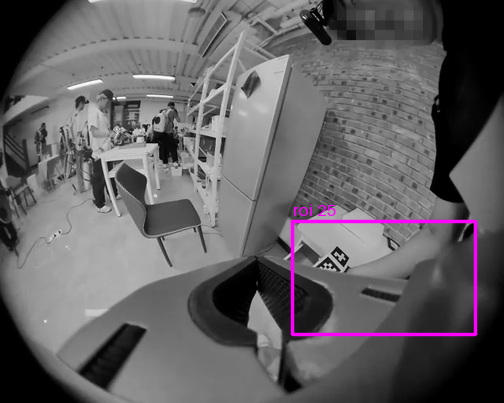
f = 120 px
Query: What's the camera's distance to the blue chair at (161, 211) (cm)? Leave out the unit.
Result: 78.6
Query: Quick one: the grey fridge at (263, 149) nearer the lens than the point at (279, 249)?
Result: yep
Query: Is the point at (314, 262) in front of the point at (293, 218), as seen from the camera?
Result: yep
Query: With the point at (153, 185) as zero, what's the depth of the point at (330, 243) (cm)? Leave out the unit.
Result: -137.8
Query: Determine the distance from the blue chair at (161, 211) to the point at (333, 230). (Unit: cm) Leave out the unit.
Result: 114.9
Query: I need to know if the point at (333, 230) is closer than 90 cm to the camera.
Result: yep
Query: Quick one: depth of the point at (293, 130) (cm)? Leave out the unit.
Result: 64.5
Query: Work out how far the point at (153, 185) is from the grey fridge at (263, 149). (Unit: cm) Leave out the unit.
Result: 226.5
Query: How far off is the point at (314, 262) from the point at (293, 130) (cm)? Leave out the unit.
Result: 77.7
